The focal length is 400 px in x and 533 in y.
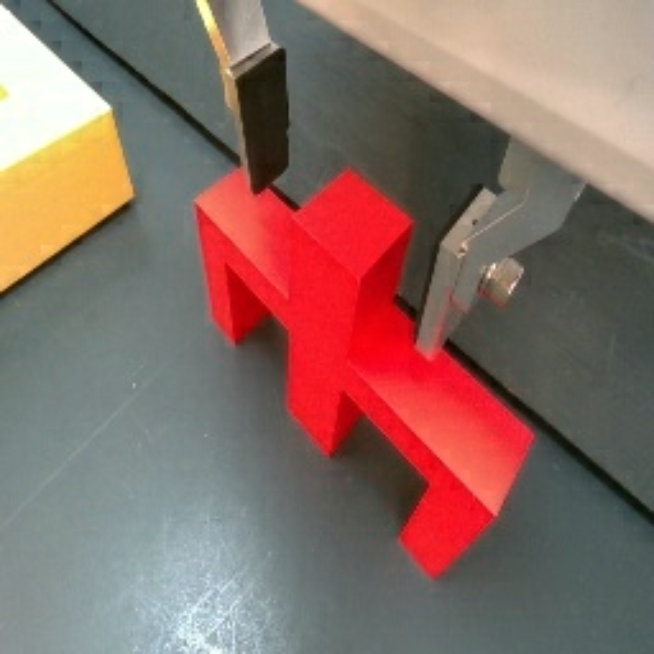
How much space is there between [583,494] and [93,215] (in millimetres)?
309

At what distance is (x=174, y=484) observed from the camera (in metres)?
0.190

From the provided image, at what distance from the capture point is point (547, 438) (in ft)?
0.709

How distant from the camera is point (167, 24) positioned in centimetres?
32.3

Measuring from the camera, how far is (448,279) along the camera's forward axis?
4.86 inches

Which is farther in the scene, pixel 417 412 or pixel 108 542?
pixel 108 542

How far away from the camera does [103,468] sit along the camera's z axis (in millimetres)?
190

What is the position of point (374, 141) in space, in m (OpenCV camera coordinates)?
(0.034, -0.087, 0.248)

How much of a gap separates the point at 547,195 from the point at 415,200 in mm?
152

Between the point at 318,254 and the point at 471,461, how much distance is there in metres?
0.073

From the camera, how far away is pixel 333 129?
0.853 feet

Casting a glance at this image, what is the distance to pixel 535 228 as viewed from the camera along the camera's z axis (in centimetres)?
9.7

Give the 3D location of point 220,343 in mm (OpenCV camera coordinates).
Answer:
(-57, 7, 228)

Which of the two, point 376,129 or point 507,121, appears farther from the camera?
point 376,129

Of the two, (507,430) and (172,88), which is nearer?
(507,430)

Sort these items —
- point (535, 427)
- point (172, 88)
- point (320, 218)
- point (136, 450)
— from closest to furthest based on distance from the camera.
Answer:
1. point (320, 218)
2. point (136, 450)
3. point (535, 427)
4. point (172, 88)

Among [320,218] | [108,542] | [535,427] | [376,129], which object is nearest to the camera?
[320,218]

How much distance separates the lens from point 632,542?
193 millimetres

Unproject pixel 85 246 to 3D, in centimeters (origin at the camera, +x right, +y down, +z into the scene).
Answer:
(-15.0, -3.9, 25.4)

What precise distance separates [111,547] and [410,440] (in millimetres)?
136

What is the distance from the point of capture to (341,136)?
25.8cm

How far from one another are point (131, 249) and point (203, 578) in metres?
0.163

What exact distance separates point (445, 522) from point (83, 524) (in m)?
0.157
